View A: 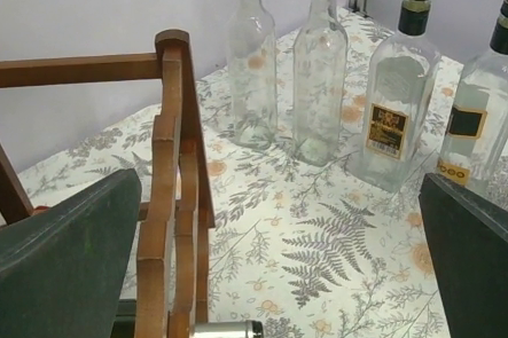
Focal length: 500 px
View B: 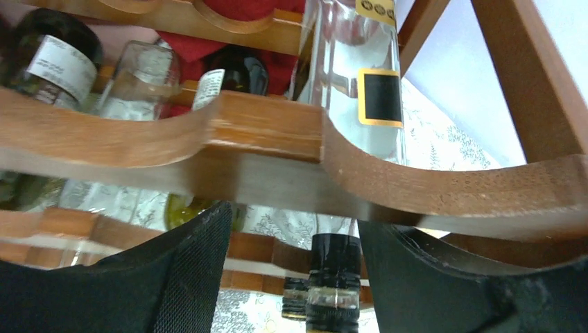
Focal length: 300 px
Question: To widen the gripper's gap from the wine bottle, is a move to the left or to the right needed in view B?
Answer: right

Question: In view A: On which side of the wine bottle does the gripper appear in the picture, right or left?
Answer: left

